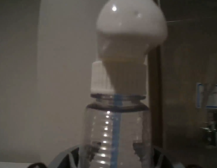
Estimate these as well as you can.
how far past point (198,92) is point (15,163), depth-wise
Answer in centimetres. Digits only. Answer: 21
Check if point (109,49) is closer to camera than point (78,126). Answer: yes
Where along the depth axis is point (136,93), counting from the camera (centimetres)? Digits only. Answer: 9
